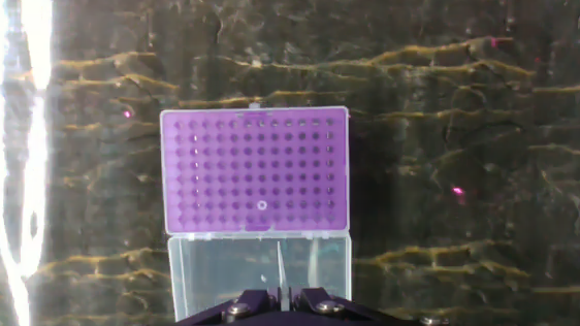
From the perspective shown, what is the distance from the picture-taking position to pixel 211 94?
0.36 m

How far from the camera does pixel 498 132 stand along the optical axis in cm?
33.2

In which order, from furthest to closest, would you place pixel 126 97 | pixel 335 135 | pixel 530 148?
pixel 126 97
pixel 530 148
pixel 335 135

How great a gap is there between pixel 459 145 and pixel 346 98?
8.8cm

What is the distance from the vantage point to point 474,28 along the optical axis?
1.089 ft

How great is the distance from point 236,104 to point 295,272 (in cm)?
13.6

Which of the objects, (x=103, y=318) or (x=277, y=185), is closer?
(x=277, y=185)

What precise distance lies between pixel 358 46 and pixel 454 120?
0.287ft

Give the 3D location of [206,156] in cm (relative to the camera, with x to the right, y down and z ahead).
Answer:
(-5.6, -0.5, 31.6)

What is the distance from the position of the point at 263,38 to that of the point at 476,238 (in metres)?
0.21

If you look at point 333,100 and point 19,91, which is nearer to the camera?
point 333,100

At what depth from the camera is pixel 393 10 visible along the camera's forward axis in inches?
13.36

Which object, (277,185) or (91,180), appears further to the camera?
(91,180)

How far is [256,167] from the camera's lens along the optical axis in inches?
12.28

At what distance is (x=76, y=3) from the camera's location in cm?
37.2

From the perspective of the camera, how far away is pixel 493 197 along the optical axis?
0.33 m

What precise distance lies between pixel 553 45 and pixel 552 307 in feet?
0.60

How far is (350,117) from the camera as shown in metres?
0.35

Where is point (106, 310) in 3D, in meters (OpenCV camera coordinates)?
(-0.148, 0.119, 0.378)

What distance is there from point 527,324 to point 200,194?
249 millimetres

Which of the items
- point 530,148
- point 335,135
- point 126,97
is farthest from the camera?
point 126,97

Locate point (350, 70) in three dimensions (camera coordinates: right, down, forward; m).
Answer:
(0.045, -0.068, 0.345)

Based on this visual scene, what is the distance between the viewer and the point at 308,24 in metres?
0.35
